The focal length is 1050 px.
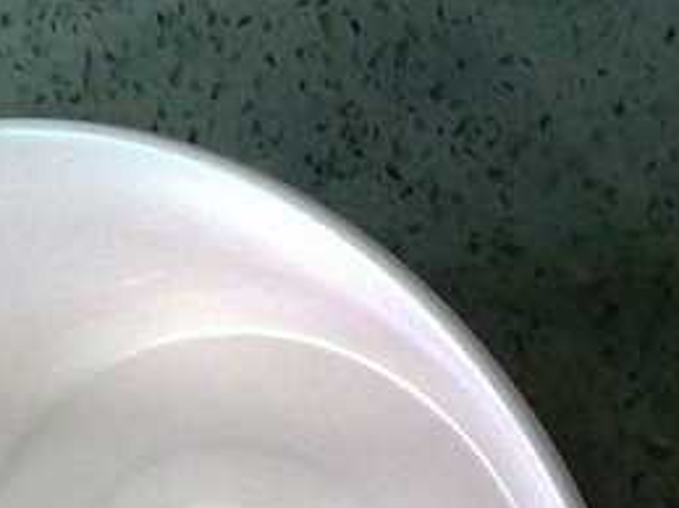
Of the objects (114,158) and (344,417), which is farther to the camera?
(344,417)

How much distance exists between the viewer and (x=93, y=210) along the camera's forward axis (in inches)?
4.61

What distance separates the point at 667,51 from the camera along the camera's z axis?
0.131 metres

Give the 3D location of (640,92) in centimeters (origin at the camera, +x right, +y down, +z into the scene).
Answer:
(3.8, -2.1, 13.1)

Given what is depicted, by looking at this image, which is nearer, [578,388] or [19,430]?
[578,388]

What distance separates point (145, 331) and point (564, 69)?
64 mm

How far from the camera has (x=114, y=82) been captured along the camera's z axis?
0.537ft

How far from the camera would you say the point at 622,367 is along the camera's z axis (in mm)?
125

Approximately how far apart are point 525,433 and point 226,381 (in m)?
0.068

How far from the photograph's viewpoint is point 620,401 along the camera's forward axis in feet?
0.407

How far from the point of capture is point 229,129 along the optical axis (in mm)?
154

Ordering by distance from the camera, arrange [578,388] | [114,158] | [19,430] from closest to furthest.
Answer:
1. [114,158]
2. [578,388]
3. [19,430]

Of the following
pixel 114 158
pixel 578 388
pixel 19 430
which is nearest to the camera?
pixel 114 158

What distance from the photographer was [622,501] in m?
0.121

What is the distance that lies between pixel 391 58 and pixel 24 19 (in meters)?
0.060

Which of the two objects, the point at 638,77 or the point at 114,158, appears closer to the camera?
the point at 114,158

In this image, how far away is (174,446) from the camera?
142 millimetres

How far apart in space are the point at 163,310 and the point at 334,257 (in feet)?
0.156

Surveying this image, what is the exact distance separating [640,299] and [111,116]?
0.082 meters

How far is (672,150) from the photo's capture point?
0.128 m

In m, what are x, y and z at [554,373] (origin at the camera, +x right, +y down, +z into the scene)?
(0.027, 0.015, 0.128)

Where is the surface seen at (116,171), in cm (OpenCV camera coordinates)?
(-2.0, -0.7, 10.2)
